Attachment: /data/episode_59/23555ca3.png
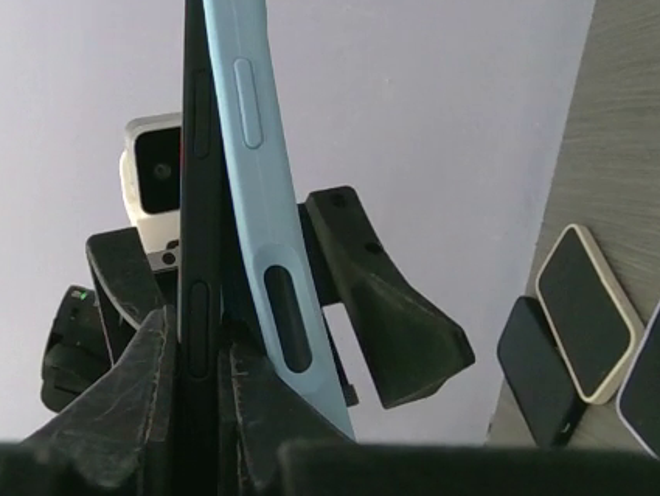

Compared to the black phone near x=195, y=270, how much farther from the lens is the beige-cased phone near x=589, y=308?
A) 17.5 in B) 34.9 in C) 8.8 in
A)
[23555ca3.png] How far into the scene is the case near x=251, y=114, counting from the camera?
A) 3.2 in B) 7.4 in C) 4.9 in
C)
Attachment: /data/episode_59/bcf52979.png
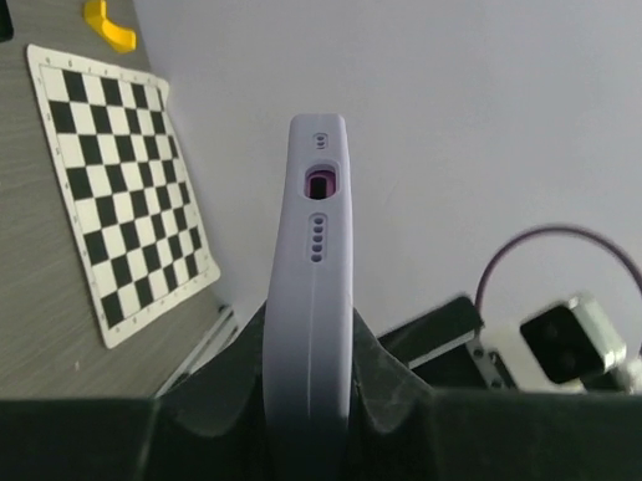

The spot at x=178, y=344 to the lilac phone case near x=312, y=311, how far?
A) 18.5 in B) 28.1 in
B)
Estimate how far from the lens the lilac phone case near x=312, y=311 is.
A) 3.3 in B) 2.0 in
A)
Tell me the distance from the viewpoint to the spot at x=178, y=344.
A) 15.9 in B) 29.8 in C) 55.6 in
B)
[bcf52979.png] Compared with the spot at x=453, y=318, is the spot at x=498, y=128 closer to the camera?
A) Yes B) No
B)
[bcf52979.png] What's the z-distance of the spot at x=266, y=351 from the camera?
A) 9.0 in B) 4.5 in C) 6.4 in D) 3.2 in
D)
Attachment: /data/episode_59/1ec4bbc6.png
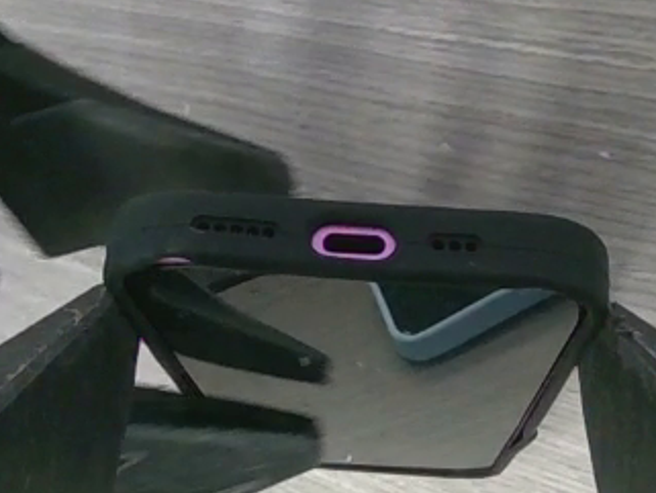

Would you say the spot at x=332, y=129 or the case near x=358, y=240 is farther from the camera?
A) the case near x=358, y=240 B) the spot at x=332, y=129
B)
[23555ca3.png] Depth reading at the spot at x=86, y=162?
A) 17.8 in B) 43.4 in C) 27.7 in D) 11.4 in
C)
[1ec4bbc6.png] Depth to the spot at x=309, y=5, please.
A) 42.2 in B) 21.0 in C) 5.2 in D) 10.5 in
D)
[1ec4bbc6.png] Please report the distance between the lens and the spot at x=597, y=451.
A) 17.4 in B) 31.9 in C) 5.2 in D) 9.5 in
C)
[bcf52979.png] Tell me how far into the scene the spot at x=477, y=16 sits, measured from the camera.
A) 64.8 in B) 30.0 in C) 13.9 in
B)
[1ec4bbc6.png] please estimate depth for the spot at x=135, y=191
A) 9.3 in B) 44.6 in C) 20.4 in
A)
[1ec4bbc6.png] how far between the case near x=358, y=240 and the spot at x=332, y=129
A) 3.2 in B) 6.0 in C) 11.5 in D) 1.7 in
B)
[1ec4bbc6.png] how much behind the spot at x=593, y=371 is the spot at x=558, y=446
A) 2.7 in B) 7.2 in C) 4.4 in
C)
